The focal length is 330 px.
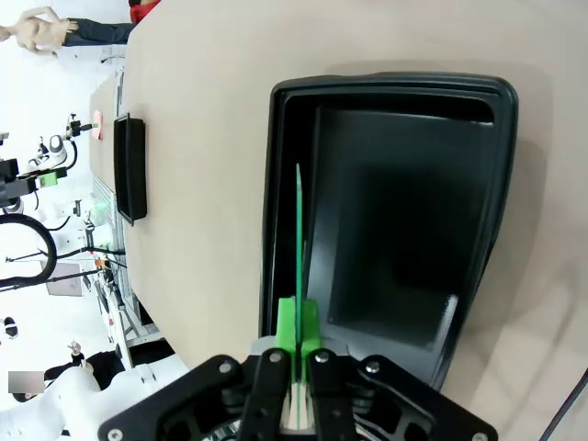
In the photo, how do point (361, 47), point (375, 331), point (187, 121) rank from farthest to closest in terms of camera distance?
point (187, 121) → point (375, 331) → point (361, 47)

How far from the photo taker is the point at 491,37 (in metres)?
0.11

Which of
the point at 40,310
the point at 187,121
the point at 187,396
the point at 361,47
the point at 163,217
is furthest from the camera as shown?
the point at 40,310

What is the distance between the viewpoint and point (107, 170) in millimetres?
1591

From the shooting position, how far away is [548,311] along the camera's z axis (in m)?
0.11

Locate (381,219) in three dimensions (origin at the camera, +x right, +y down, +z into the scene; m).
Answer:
(0.050, -0.006, 0.180)

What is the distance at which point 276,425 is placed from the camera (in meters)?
0.07

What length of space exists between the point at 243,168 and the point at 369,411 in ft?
0.74

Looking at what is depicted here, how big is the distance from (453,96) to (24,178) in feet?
2.04

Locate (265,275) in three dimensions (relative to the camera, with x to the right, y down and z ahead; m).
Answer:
(-0.019, 0.031, 0.219)

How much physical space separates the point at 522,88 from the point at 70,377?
0.90 meters

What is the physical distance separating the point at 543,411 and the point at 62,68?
350.8 cm

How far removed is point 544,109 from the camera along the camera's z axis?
104mm

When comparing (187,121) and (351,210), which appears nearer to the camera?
(351,210)

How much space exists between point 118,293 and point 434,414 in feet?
6.28

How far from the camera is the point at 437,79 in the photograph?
112 millimetres

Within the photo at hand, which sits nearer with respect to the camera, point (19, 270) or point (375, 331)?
point (375, 331)

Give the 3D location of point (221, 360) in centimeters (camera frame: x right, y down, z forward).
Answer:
(-2.3, 4.3, 10.0)

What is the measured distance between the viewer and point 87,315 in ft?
8.22

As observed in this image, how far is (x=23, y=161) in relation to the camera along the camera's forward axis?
2.20 meters

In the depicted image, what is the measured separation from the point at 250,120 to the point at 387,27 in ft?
0.46

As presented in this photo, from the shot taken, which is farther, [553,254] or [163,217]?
[163,217]

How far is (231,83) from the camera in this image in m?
0.28
